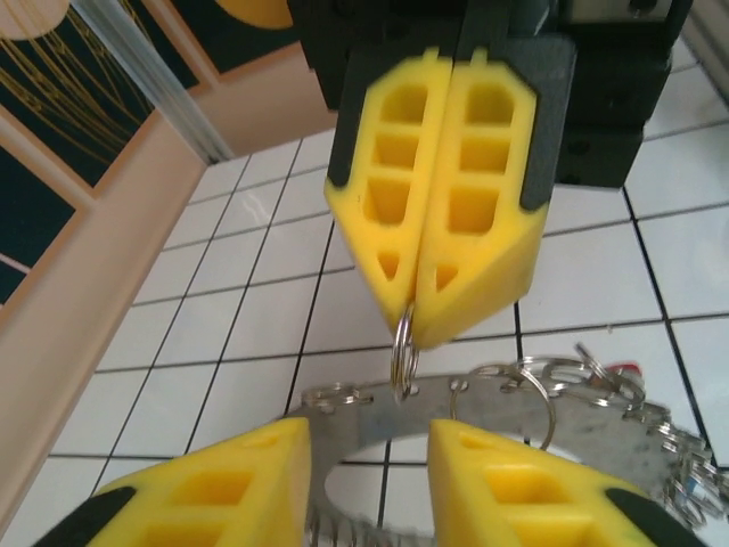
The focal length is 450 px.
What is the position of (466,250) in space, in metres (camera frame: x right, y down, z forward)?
(0.022, -0.006, 0.096)

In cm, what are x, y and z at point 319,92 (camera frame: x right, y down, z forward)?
(-7.0, -30.0, 73.5)

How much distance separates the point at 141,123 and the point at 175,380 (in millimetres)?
464

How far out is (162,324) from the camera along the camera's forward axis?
55.5cm

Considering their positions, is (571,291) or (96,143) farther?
(96,143)

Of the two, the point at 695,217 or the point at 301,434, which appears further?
the point at 695,217

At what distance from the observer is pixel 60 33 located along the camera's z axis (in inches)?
24.51

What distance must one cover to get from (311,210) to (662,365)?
0.410 metres

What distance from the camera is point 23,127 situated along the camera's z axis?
55.8 centimetres

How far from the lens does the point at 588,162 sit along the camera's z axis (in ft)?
0.468

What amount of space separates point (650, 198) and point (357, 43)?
351 millimetres

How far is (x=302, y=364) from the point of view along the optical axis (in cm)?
42.3

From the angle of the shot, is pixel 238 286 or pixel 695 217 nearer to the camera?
pixel 695 217

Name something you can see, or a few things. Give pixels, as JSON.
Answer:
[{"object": "small split ring", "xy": [402, 342]}]

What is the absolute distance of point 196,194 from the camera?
74.3cm

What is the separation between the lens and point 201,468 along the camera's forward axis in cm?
7.1

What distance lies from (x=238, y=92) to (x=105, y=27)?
0.209 m

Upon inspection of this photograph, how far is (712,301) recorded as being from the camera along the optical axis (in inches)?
12.11
